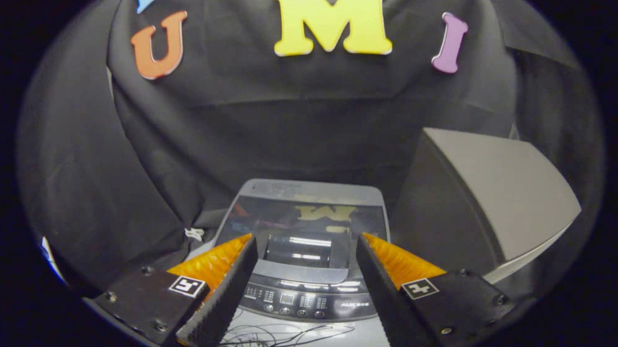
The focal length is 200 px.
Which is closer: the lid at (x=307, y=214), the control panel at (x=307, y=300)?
control panel
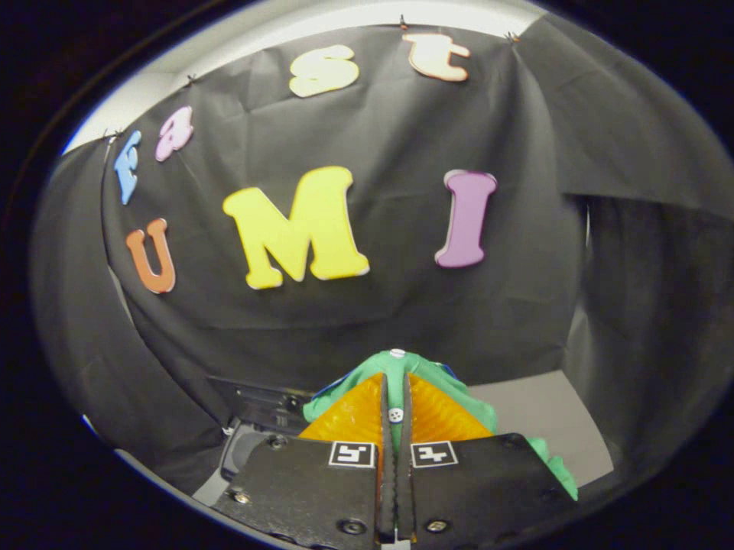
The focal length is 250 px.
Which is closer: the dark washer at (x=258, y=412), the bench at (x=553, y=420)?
bench
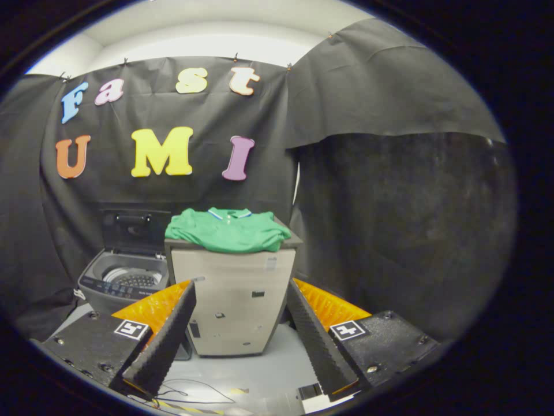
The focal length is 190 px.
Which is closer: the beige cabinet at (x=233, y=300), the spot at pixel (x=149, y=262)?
beige cabinet at (x=233, y=300)
